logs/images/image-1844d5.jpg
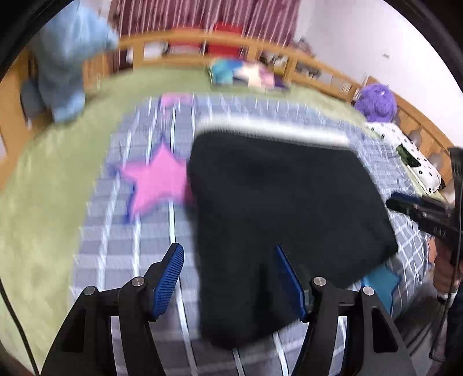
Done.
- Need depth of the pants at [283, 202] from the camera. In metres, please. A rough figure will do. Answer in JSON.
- {"value_m": 0.20}
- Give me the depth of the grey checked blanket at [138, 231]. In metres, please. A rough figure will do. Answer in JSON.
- {"value_m": 0.19}
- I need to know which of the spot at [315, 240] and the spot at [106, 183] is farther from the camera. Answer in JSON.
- {"value": "spot at [106, 183]"}
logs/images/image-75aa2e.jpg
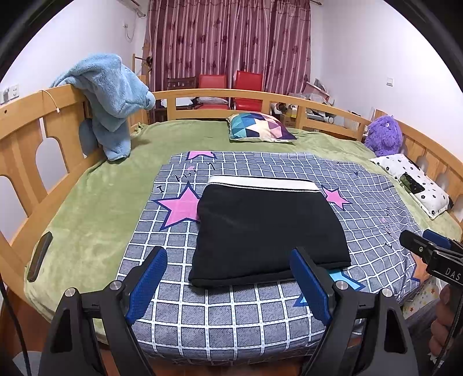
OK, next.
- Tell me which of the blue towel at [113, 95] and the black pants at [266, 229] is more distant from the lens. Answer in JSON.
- {"value": "blue towel"}
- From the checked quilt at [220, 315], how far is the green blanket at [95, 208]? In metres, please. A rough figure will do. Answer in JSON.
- {"value_m": 0.43}
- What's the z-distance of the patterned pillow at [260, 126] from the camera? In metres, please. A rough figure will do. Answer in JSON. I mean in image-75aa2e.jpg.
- {"value_m": 0.87}
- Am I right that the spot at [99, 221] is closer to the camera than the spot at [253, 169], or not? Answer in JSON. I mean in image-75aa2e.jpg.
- {"value": true}
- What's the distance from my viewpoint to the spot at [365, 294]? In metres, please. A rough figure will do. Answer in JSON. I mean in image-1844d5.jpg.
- {"value_m": 0.06}
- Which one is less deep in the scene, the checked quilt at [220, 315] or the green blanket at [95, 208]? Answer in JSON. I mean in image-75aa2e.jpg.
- {"value": "checked quilt"}
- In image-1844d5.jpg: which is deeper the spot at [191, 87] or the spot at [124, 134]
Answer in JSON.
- {"value": "spot at [191, 87]"}
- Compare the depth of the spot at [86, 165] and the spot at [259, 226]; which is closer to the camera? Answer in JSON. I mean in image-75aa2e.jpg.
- {"value": "spot at [259, 226]"}
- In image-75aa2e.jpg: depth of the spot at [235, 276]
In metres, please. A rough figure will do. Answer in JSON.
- {"value_m": 0.26}
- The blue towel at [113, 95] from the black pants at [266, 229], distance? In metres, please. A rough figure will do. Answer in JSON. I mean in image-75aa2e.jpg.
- {"value_m": 0.68}
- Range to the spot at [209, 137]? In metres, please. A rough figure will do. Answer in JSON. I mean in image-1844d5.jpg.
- {"value_m": 0.24}
